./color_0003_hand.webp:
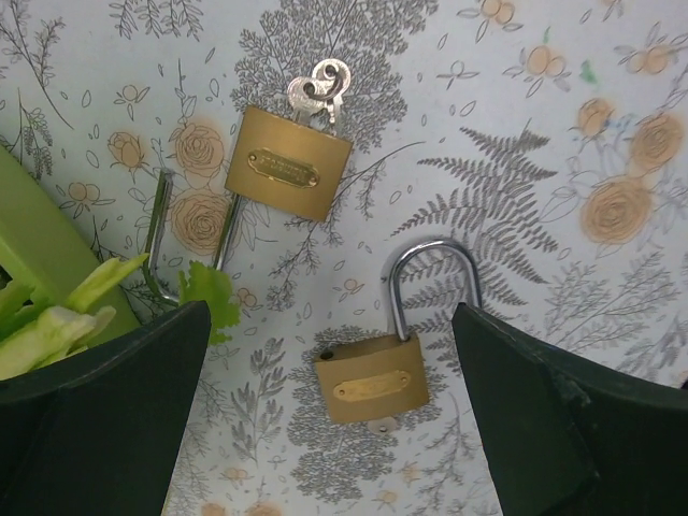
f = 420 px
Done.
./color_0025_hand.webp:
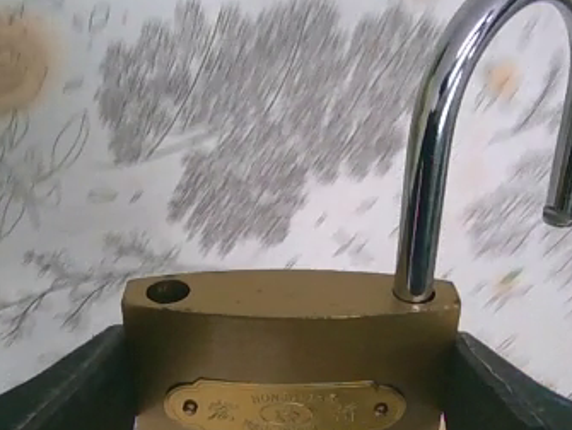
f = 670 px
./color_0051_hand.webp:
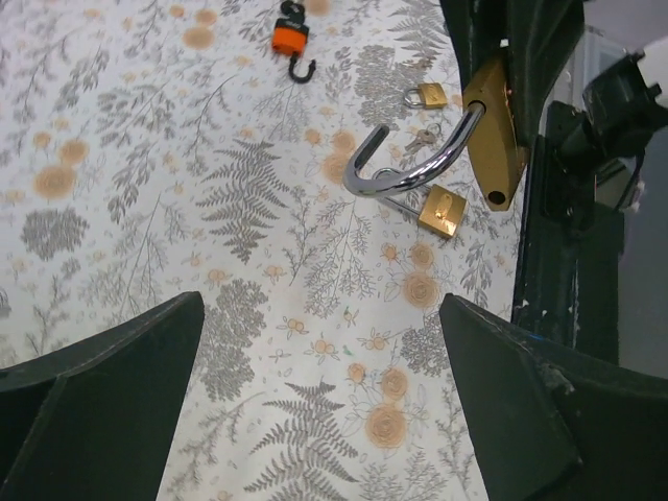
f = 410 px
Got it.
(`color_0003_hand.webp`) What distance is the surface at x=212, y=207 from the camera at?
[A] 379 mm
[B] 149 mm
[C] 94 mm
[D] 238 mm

D

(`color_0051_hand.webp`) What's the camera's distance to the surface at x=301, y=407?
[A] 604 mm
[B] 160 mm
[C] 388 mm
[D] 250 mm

C

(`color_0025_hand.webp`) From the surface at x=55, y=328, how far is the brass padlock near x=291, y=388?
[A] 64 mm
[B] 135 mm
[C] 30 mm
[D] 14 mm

B

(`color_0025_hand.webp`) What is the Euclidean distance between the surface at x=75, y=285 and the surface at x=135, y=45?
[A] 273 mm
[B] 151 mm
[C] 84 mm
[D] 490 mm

C

